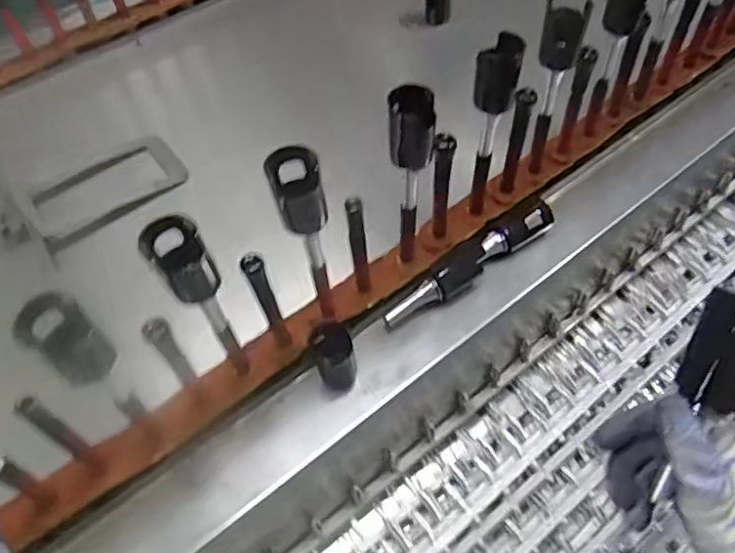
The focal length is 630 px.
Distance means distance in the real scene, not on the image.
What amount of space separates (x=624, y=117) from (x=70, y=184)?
71.2 cm

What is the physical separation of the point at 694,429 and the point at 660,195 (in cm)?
65.8

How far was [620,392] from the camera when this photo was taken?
77.1 centimetres

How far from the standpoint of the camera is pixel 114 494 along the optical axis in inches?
23.91

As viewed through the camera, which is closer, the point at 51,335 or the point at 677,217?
the point at 51,335

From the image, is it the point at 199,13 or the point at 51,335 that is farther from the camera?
the point at 199,13

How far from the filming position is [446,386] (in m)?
0.787

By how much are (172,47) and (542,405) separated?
80.5 centimetres

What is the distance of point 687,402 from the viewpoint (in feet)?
1.173

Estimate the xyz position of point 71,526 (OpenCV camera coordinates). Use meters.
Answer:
(-0.268, 0.226, 0.589)

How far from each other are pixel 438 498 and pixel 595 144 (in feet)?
1.553

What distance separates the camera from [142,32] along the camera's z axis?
3.300 ft

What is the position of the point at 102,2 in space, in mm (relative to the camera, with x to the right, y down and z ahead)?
(-397, -410, 942)

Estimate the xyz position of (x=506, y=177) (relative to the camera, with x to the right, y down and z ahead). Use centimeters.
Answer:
(16.1, -11.5, 71.8)

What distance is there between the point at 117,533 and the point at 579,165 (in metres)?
0.696

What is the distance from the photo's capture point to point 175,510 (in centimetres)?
73.7

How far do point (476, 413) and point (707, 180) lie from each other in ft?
1.651

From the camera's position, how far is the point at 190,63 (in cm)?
105.9

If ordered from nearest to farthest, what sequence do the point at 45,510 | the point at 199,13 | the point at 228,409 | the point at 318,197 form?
the point at 318,197 → the point at 45,510 → the point at 228,409 → the point at 199,13

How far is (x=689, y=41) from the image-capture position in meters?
0.797

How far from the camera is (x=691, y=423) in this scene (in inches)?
13.98

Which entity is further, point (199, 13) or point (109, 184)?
point (199, 13)

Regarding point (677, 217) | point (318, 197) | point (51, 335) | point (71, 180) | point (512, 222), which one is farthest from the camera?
point (677, 217)
